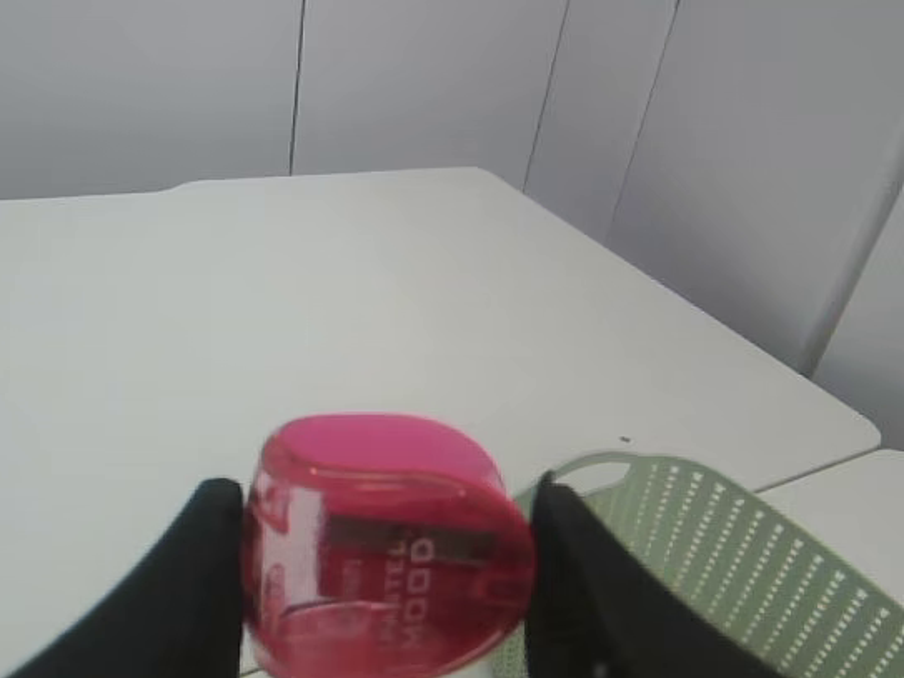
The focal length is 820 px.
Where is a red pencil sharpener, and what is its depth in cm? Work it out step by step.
Pixel: (388, 547)
Edges: (243, 553), (533, 553)
Span in the image = 533 − 243 = 290 px
Physical span ≈ 3.6 cm
Distance = focal length × physical span / span in the image = 820 × 3.6 / 290 = 10.2 cm
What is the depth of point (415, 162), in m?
1.19
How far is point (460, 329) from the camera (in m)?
0.70
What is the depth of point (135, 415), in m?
0.54
